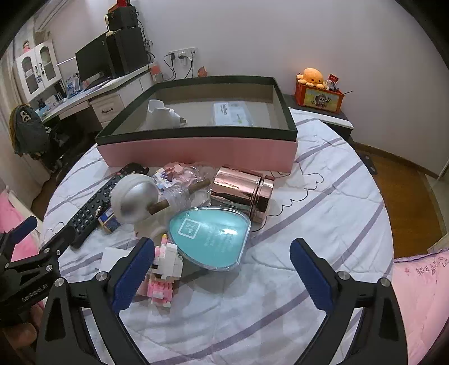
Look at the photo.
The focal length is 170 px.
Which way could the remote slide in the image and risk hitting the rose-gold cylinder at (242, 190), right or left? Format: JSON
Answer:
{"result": "right"}
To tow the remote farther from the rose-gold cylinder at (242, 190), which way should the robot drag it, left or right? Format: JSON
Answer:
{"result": "left"}
